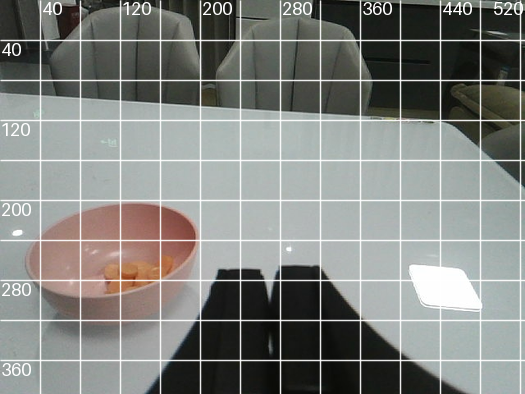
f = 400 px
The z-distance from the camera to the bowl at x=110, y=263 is 37.7 centimetres.
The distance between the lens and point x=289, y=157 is 66.2 centimetres.
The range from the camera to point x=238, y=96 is 124.1 centimetres.
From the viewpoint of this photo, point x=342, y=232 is 47.0 centimetres away.
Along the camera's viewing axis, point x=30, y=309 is 34.4 centimetres out.
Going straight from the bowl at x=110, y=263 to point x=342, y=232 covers 25.3 centimetres.
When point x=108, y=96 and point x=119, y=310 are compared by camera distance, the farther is point x=108, y=96.
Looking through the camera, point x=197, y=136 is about 72.9 centimetres away.
